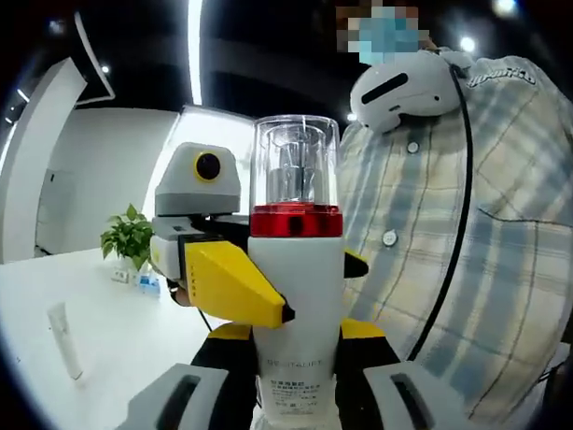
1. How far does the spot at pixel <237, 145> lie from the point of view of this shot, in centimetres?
About 251.1 cm.
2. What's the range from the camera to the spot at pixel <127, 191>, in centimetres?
About 190.4 cm.
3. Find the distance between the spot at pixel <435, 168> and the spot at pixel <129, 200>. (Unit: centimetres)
About 277.1 cm.
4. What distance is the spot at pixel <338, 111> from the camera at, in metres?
About 2.453 m.
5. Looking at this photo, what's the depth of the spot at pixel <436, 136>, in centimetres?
About 13.3 cm.
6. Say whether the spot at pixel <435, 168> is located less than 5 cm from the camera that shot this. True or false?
False.
